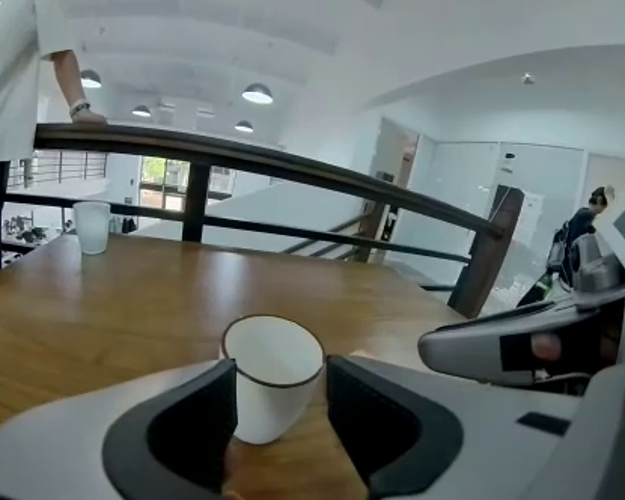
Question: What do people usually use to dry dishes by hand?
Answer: A dish towel

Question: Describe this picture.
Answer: A gripper's dark-padded jaws are on either side of a cup on a table, with another cup farther back, a railing behind it, and people partly visible in a bright indoor space.

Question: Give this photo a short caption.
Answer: Gripper reaching for a cup

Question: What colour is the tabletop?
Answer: Brown

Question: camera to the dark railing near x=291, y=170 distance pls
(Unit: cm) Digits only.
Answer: 65.2

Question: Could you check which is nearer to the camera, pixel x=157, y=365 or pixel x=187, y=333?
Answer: pixel x=157, y=365

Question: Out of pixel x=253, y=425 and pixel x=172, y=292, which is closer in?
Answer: pixel x=253, y=425

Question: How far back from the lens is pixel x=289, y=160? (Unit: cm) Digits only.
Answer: 63.8

